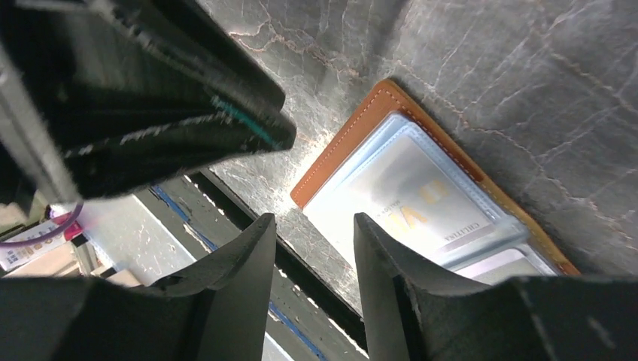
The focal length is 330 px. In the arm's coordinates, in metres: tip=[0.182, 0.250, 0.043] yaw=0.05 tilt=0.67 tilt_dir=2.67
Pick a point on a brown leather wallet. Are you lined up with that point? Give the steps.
Brown leather wallet: at (386, 99)
Spot straight below the gripper: (346, 190)
Gap right in the image ≈ 0.016 m
Gap up in the image ≈ 0.050 m
Image right, in the arm's axes = (cos(yaw), sin(yaw)) = (cos(0.05), sin(0.05)) = (0.999, 0.050)
Image up, in the arm's axes = (-sin(yaw), cos(yaw)) = (-0.050, 0.999)
Move = gap right × image right + gap up × image up = 0.016 × (0.999, 0.050) + 0.050 × (-0.050, 0.999) = (0.013, 0.051) m
New position = tip + move = (0.182, 0.250) + (0.013, 0.051) = (0.195, 0.301) m
Length of the move = √(0.013² + 0.051²) = 0.053 m
Lined up (within 0.02 m)? 0.053 ≥ 0.02, so no
